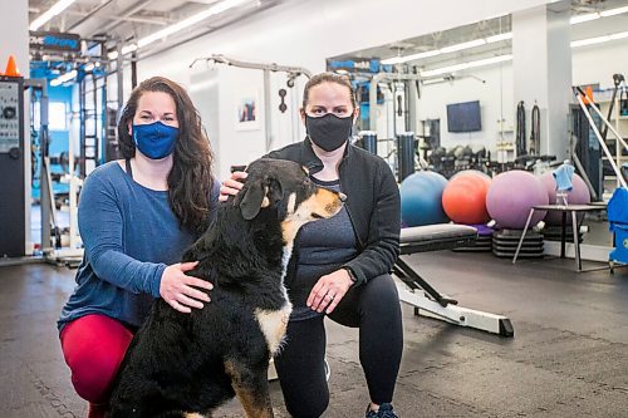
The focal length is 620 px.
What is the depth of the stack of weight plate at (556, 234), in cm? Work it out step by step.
Edges: (542, 232), (583, 234)
Real size: about 40.5 cm
Apparent size = sqrt((583 - 542)^2 + (234 - 232)^2) = 41 px
Depth = focal length * real size / apparent size = 620 * 40.5 / 41 = 612.4 cm
